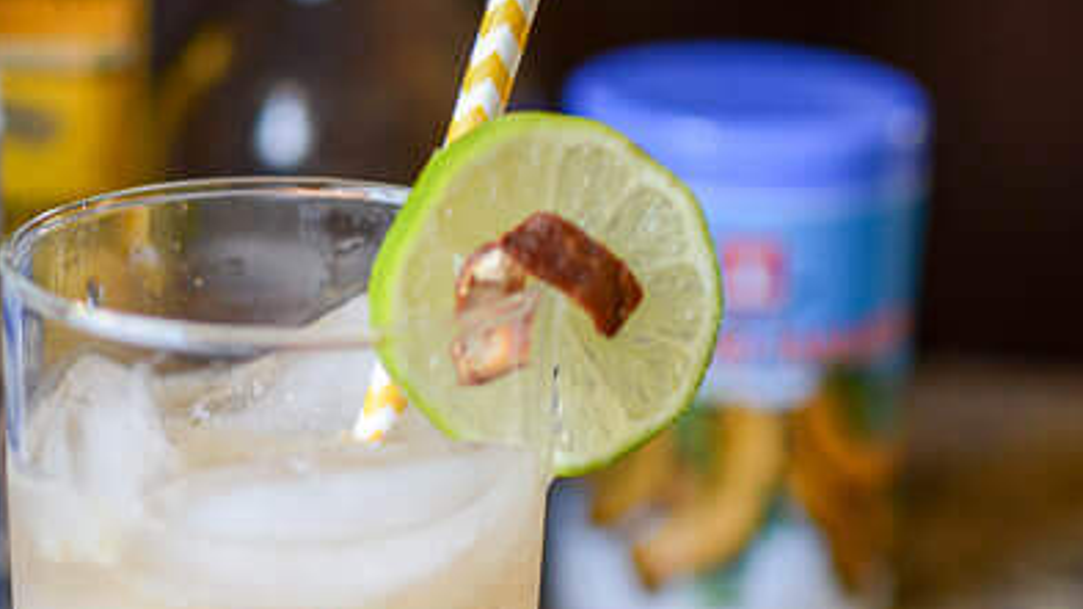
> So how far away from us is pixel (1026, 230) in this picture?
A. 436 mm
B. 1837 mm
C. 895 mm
C
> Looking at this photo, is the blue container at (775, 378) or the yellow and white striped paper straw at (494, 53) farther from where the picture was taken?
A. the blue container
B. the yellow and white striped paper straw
A
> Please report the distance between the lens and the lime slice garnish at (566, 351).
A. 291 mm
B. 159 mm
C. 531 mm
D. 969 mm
C
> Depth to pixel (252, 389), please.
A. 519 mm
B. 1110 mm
A
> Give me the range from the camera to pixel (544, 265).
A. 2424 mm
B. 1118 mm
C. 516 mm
C
